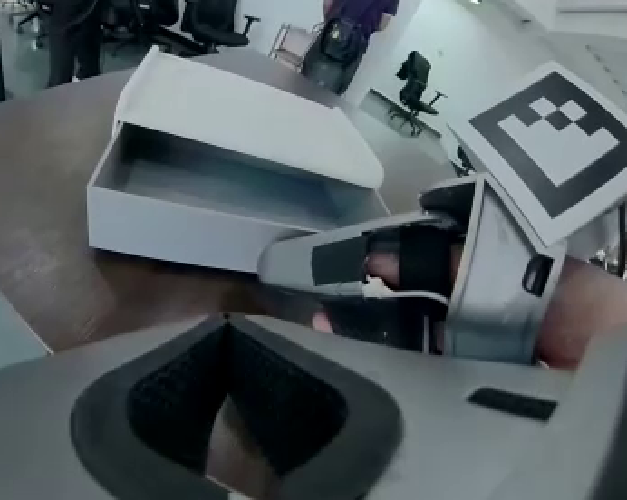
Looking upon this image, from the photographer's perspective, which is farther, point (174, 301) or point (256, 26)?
point (256, 26)

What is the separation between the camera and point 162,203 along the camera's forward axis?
0.133 metres

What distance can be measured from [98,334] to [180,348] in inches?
3.99

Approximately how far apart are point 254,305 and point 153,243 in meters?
0.090

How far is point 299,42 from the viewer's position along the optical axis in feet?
5.917

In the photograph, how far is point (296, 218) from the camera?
0.902 ft

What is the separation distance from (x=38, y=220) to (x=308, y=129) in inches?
10.08

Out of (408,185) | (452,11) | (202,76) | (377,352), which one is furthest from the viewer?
(452,11)

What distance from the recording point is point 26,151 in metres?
0.142

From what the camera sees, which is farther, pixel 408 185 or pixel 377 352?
pixel 408 185

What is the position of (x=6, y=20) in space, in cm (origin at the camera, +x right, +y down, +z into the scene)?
(-266.5, -203.3, 86.3)

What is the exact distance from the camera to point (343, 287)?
126 mm

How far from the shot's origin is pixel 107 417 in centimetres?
4.6

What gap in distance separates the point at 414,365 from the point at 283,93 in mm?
302

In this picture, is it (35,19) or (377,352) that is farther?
(35,19)

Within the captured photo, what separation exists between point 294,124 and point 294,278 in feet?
0.577

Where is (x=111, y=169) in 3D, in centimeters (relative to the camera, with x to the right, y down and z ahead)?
(-14.2, -5.4, 15.3)

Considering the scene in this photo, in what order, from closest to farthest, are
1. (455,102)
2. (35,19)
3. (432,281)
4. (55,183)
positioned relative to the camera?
1. (432,281)
2. (55,183)
3. (35,19)
4. (455,102)

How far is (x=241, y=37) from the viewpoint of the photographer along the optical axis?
169.1 cm

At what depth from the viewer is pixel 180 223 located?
0.147m

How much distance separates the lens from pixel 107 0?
2.168 feet

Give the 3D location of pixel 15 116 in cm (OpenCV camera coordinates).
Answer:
(-29.0, -12.3, 14.4)

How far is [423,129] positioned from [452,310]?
4.772m
